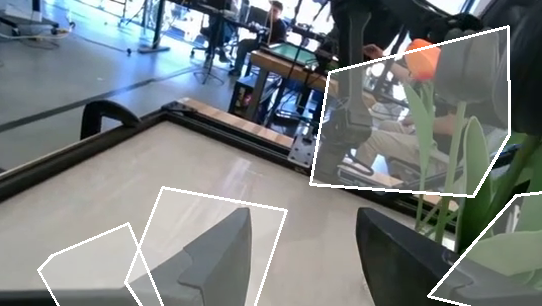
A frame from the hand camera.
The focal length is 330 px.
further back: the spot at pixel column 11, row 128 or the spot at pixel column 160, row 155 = spot at pixel column 11, row 128
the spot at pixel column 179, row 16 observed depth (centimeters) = 473.8
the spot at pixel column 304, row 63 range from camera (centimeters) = 206.3
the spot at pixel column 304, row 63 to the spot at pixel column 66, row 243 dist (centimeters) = 188.1
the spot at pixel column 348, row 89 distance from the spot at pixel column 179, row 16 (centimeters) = 470.1
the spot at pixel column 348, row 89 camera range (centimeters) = 64.8
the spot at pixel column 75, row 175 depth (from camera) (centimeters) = 46.2
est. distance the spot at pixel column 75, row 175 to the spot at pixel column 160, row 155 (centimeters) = 14.9
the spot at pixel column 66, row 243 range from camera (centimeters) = 35.4
